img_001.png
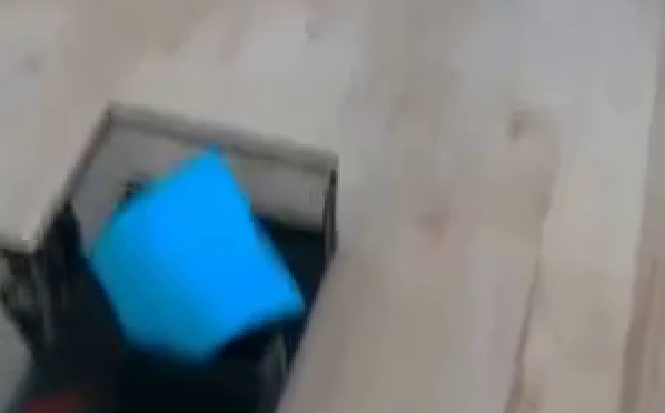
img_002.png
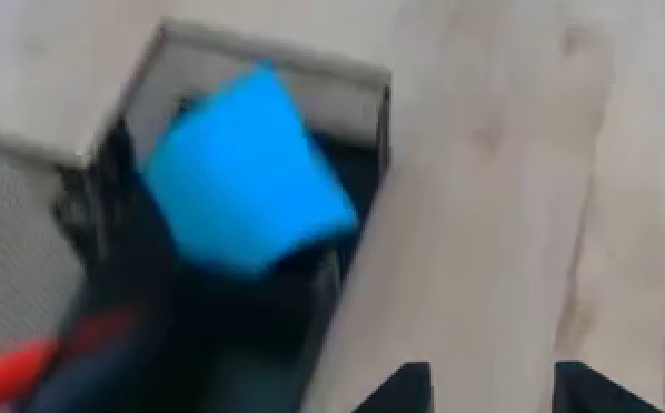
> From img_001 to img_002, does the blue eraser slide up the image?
yes
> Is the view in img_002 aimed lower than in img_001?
yes
